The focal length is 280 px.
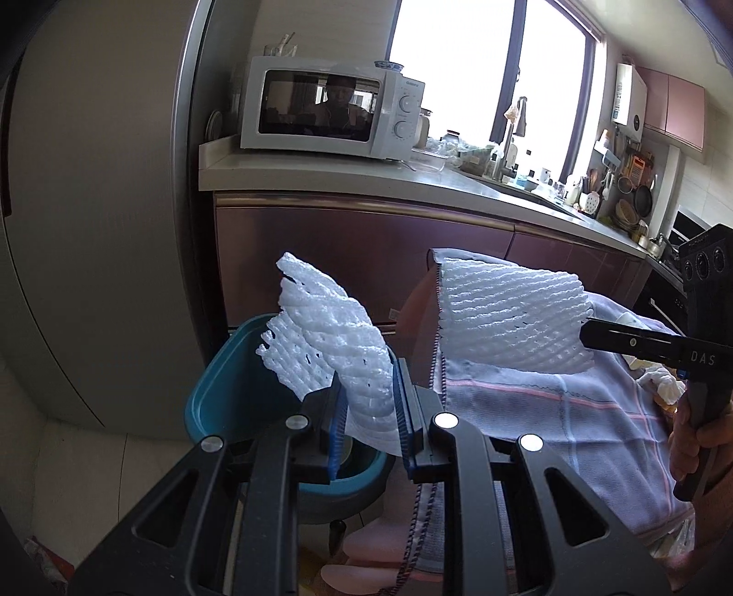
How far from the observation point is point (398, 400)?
0.092 meters

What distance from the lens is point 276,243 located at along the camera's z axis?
1.706 feet

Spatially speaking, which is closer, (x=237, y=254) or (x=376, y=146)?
(x=237, y=254)

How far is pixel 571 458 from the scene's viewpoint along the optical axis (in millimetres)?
165

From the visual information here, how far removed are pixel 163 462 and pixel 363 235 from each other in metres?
0.932

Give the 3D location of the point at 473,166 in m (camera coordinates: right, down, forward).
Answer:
(0.432, -0.542, 1.038)

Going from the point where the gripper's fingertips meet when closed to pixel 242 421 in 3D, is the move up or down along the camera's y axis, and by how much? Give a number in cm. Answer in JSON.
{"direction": "down", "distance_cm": 12.0}

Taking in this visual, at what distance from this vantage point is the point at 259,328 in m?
0.320

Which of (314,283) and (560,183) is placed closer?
(314,283)

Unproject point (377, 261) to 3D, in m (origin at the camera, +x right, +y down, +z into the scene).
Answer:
(0.016, -0.074, 0.607)

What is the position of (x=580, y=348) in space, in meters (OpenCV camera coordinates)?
(0.149, 0.037, 0.157)

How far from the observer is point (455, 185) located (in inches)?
24.01

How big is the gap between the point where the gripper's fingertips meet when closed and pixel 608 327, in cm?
16.3

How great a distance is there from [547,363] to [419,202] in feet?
1.547

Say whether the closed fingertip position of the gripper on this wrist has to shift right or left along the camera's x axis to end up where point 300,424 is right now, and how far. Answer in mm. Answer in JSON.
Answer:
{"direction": "left", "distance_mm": 20}

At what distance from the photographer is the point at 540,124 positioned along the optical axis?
1.212 meters

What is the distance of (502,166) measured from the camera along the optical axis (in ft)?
3.540

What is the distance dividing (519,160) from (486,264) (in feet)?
4.308

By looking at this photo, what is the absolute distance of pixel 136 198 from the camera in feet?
0.983

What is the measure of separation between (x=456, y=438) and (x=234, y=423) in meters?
0.298

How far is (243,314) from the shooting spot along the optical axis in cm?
59.0

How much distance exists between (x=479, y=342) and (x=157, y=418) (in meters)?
0.844

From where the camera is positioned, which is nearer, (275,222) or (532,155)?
(275,222)

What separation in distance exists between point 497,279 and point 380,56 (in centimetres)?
106.6

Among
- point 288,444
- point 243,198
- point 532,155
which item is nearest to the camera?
point 288,444

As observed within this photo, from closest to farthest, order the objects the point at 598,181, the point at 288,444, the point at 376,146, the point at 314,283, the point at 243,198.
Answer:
the point at 288,444, the point at 314,283, the point at 243,198, the point at 376,146, the point at 598,181

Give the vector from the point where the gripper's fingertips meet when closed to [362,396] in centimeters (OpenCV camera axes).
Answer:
(-0.3, 0.3, -2.9)
